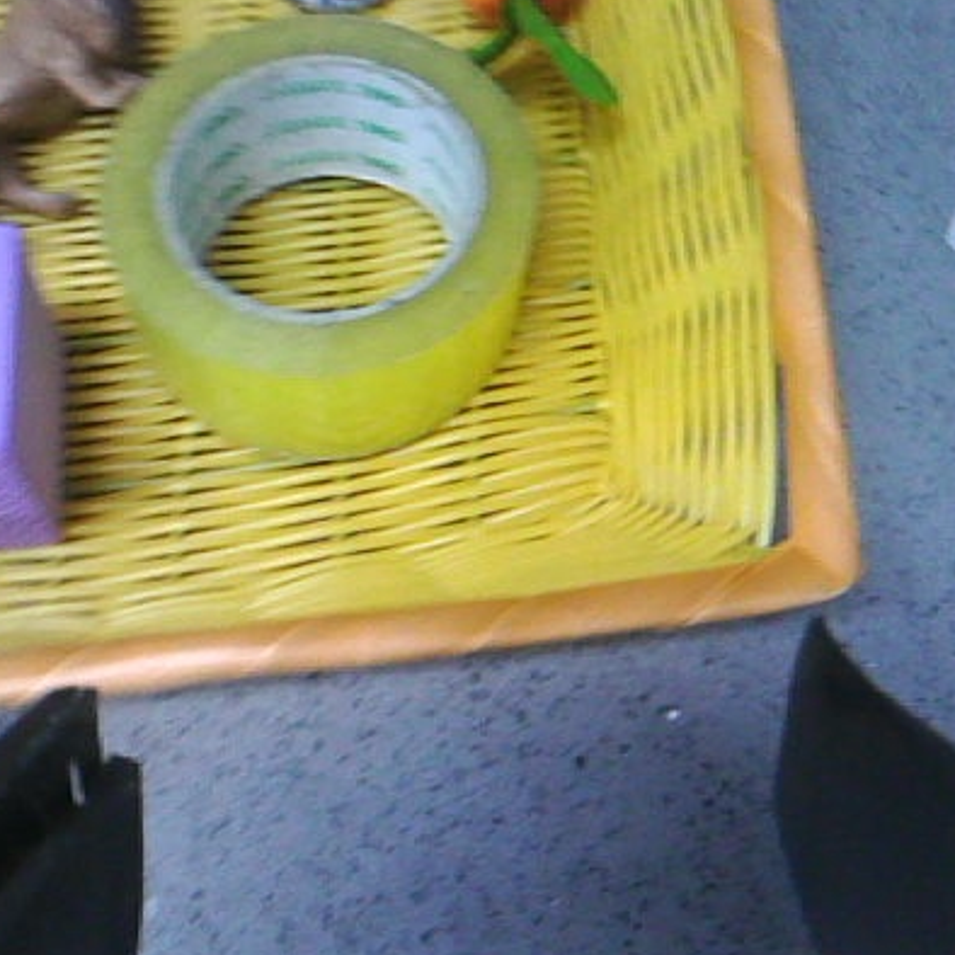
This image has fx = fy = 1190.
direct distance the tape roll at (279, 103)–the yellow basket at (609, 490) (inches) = 5.5
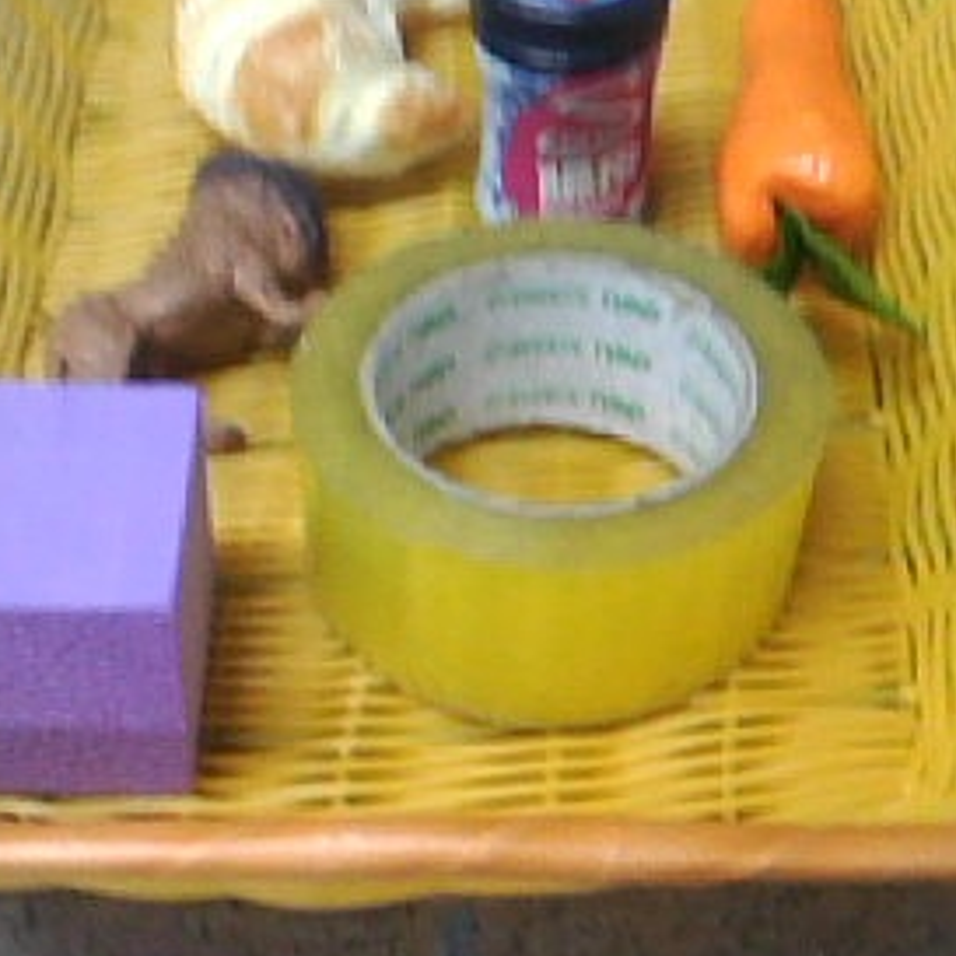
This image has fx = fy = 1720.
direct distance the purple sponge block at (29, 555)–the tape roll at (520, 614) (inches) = 3.6
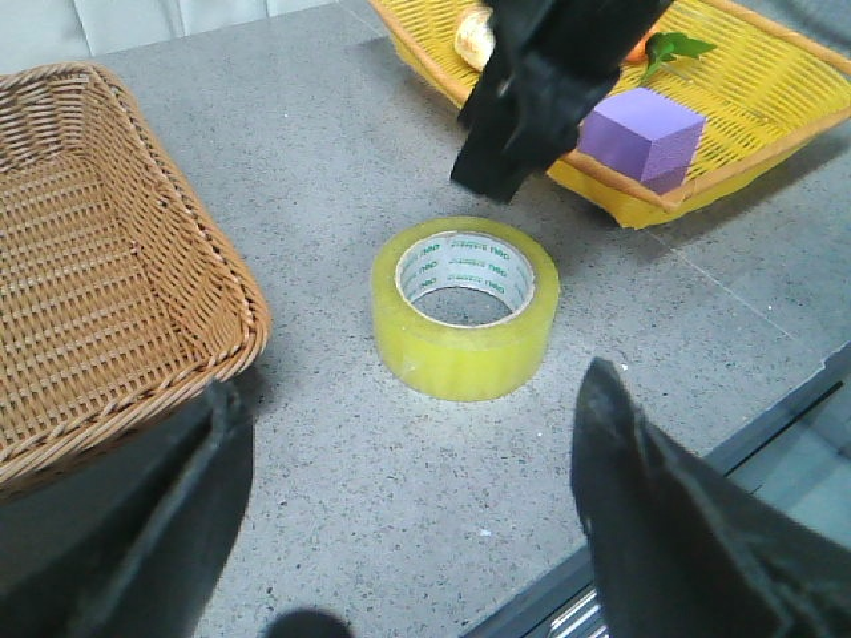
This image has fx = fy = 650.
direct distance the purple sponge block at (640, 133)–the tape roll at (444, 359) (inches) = 8.4
